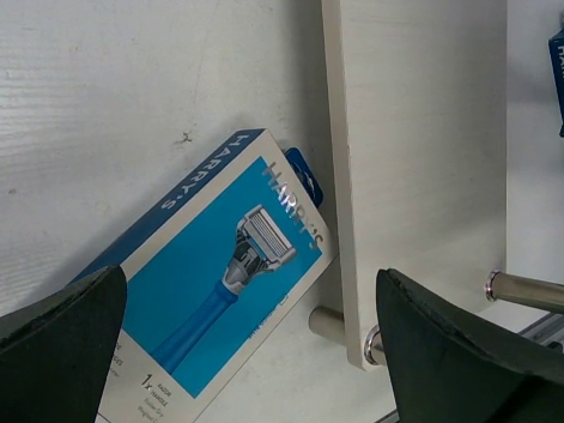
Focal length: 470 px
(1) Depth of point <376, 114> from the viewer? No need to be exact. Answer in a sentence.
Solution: It's 32 centimetres away.
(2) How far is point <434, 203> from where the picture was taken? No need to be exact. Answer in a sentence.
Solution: The camera is 37 centimetres from point <434, 203>.
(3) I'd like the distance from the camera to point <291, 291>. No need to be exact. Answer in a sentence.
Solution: The camera is 33 centimetres from point <291, 291>.
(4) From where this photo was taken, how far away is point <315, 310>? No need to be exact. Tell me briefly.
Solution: Roughly 39 centimetres from the viewpoint.
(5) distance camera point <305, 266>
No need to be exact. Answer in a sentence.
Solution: It's roughly 33 centimetres from the lens.
